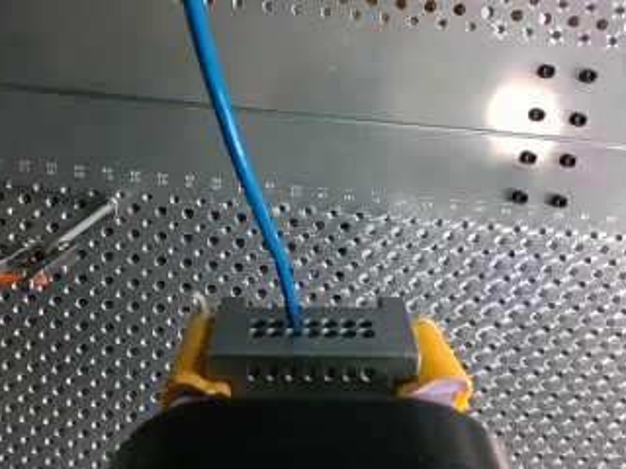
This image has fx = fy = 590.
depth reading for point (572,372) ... 490mm
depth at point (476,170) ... 441mm
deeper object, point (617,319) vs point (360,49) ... point (617,319)
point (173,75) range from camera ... 417mm
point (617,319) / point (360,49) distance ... 295mm
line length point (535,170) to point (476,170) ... 43mm
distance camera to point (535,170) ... 442mm
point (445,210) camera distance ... 449mm
